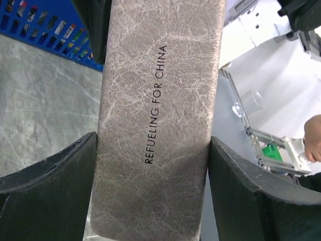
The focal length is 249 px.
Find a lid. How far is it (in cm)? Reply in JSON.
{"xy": [159, 103], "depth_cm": 13.4}
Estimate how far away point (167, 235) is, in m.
0.127
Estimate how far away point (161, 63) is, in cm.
13.4
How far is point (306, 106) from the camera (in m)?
1.564
